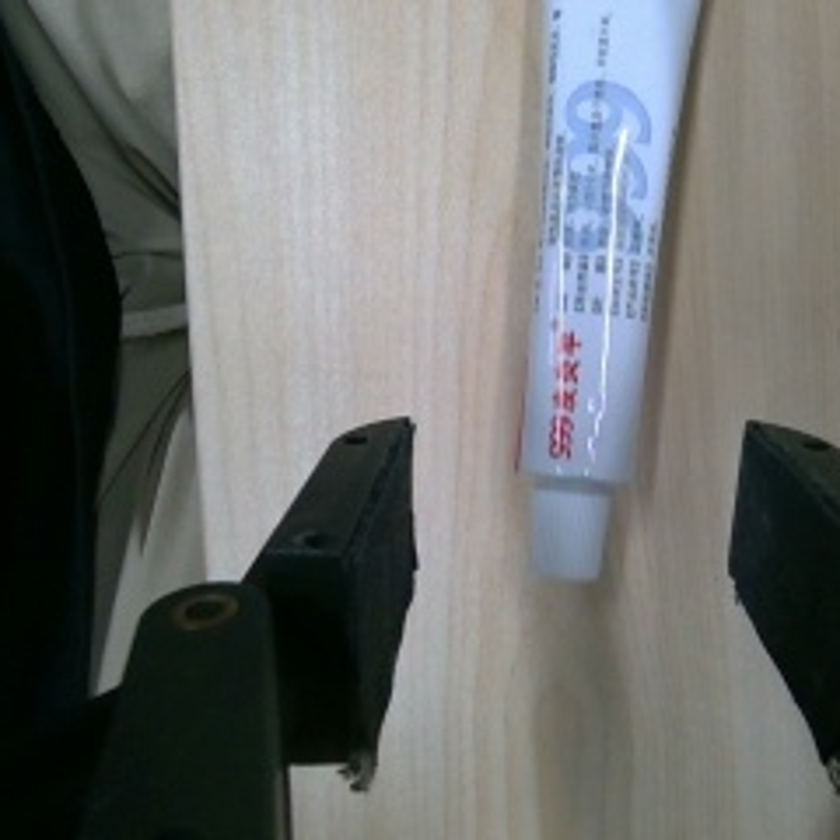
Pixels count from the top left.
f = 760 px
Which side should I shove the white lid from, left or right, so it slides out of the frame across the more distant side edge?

Right.

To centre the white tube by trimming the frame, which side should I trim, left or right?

Left.

